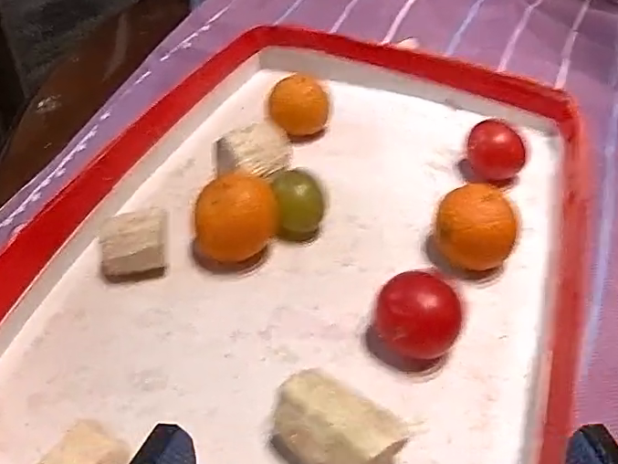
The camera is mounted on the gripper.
Q1. If you cut out the green grape at 299,194 and the red tomato at 416,312 and pasted them in a row keeping their left-to-right order, which would be leftmost, the red tomato at 416,312 or the green grape at 299,194?
A1. The green grape.

Q2. Is it false or true that the red tomato at 416,312 lies on the side of the green grape at 299,194 opposite the left?
A2. True.

